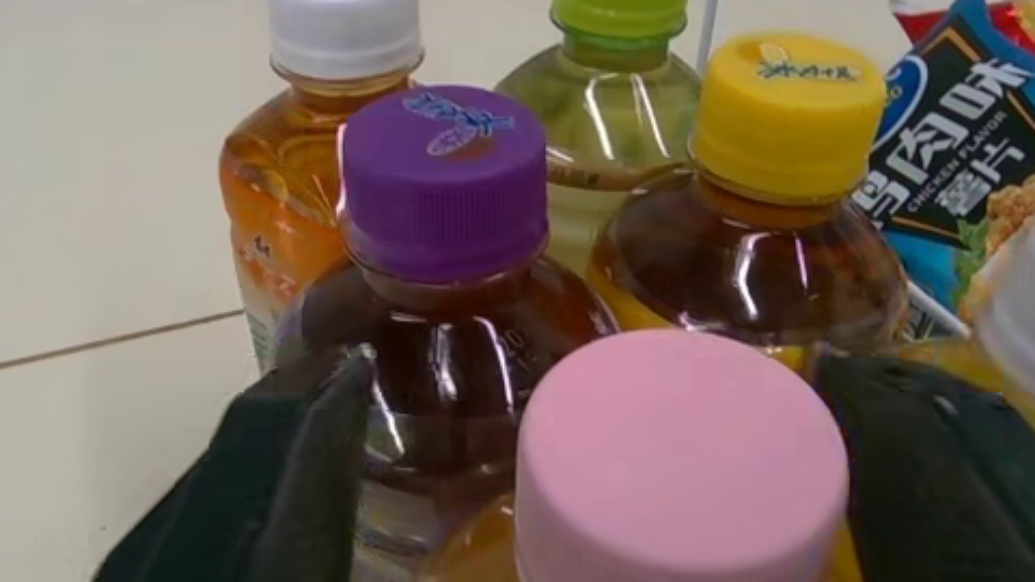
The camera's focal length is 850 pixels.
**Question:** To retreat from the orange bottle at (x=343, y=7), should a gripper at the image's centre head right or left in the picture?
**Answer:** right

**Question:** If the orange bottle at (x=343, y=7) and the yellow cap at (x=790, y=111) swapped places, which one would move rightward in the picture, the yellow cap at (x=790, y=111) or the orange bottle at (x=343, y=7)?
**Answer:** the orange bottle

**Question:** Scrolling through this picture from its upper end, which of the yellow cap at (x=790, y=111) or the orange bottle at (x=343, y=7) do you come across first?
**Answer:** the orange bottle

